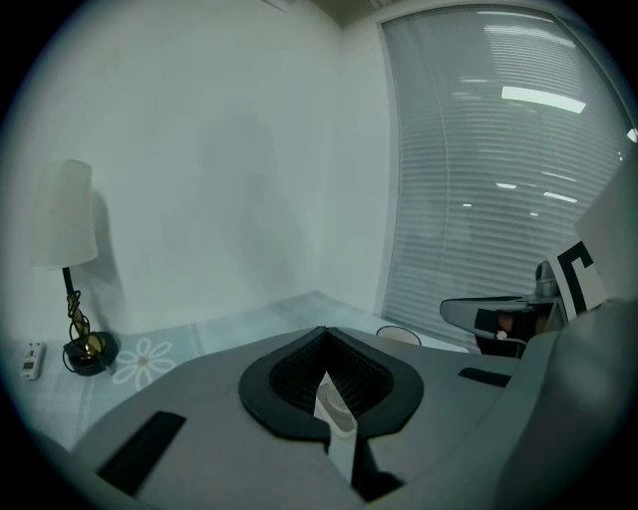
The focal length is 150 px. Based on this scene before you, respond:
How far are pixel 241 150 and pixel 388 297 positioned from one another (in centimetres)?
63.8

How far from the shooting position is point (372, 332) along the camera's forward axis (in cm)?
38.9

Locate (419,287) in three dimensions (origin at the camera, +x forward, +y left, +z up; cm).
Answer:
(41.9, -30.6, -10.3)

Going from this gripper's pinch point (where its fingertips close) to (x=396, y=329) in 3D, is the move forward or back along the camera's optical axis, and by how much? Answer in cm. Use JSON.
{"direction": "forward", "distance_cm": 13.0}

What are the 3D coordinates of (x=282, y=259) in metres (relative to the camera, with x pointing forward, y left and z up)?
(0.506, 0.134, -0.017)

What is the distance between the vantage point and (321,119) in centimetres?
49.9

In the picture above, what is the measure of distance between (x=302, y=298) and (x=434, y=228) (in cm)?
51.1

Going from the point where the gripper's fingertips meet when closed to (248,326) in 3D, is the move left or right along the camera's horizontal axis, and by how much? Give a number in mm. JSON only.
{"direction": "left", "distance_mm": 204}

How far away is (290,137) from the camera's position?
1.408 feet

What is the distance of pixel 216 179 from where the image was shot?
311 millimetres

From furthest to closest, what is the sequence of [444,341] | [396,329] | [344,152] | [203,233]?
1. [344,152]
2. [444,341]
3. [203,233]
4. [396,329]

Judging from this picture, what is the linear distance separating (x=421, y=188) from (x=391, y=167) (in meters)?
0.118

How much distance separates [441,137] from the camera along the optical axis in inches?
12.70

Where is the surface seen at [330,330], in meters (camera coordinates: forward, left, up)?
(0.100, -0.006, -0.054)

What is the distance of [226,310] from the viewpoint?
385 millimetres

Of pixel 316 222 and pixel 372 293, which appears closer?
pixel 372 293

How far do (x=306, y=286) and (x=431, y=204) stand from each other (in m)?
0.536

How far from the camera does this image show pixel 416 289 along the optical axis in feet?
1.394

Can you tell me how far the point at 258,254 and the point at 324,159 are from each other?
45.8 centimetres

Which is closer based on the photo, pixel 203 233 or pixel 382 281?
pixel 203 233

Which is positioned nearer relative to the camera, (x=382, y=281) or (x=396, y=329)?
(x=396, y=329)

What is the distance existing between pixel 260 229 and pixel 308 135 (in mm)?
396

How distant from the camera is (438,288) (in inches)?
15.02

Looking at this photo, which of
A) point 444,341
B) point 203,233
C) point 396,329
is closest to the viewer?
point 396,329

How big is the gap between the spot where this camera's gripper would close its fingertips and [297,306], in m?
0.427

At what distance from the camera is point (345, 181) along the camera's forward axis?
0.535m

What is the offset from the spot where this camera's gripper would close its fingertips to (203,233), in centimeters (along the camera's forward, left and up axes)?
(20.5, 29.9, 10.6)
